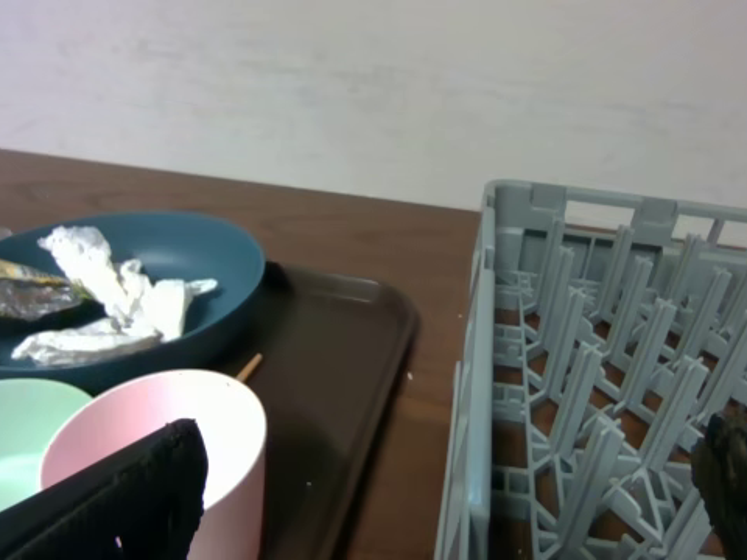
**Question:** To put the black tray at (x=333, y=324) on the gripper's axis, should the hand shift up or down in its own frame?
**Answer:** It's down.

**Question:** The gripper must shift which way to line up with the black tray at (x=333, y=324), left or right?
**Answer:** Hmm, left.

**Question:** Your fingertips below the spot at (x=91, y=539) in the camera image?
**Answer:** No.

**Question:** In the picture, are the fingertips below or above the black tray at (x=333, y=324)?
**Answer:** In the picture, the fingertips are below the black tray at (x=333, y=324).

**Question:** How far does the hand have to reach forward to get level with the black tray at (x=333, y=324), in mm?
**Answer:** 274mm more.

